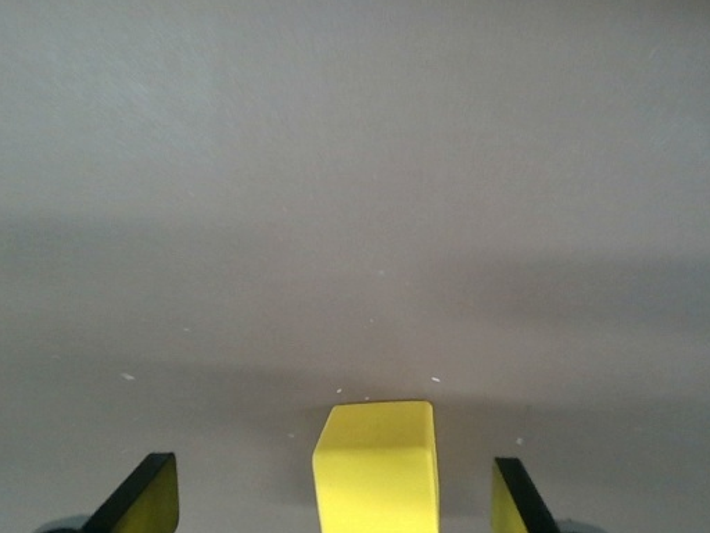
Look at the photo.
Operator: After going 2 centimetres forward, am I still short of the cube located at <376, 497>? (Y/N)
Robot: Y
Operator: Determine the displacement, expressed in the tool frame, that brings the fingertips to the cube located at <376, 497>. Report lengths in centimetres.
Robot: Move the gripper 1.2 centimetres to the right, 3.6 centimetres down and 4.8 centimetres forward.
